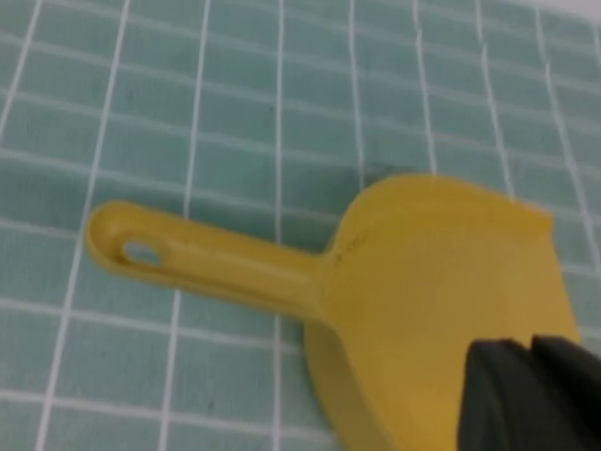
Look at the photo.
Suppose this photo were printed on window glass so it reads correctly from indoors. Seen from indoors, is the dustpan to the right or left of the handle?
Answer:
Right
If a crop mistakenly cut the dustpan out of the photo, which half was removed, left or right?
Answer:
Right
